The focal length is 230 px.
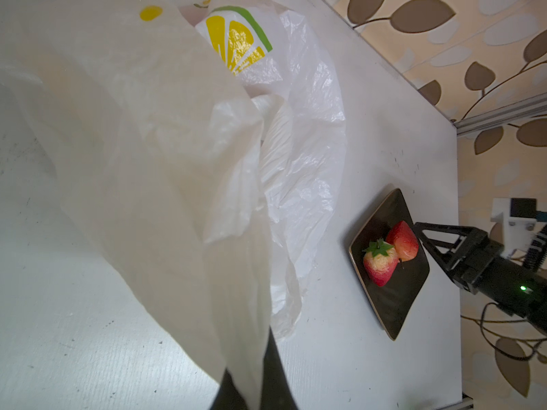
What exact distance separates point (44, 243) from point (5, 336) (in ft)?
0.239

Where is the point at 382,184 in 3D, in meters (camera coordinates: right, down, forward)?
(0.225, -0.040, 0.496)

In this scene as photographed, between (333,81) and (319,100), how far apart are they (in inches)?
0.94

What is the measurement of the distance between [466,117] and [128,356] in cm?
99.7

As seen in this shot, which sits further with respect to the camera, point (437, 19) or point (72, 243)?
point (437, 19)

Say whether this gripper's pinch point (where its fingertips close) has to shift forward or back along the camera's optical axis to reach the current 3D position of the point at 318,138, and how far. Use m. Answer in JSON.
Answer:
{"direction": "forward", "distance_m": 0.155}

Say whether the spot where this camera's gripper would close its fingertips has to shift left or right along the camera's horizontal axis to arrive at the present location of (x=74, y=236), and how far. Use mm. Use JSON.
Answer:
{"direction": "left", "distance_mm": 181}

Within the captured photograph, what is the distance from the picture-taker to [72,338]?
19.4cm

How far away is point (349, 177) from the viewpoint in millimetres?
439

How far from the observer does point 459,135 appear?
0.792 metres

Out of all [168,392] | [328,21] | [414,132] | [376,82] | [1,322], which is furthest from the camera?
[414,132]

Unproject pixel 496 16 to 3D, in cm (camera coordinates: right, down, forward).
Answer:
(43.4, -34.4, 48.2)

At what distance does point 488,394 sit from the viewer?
0.615 m

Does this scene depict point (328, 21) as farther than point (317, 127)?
Yes

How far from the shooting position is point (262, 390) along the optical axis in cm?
6.1

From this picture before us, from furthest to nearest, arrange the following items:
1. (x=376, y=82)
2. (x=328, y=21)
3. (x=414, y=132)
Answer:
(x=414, y=132), (x=376, y=82), (x=328, y=21)

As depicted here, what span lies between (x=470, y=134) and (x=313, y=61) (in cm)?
80.1

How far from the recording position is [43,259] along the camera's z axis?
18.8 cm

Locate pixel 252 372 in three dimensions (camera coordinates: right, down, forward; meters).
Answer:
(-0.006, 0.046, 0.067)

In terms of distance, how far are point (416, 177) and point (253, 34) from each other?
1.774 feet

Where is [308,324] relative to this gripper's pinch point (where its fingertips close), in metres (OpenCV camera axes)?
(0.060, 0.118, 0.256)

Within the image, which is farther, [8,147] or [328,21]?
[328,21]

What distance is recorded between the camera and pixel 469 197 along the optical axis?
0.747 meters

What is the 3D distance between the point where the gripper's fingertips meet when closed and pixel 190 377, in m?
0.220

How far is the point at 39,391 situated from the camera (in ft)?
0.587

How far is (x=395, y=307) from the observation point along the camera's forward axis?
454 mm
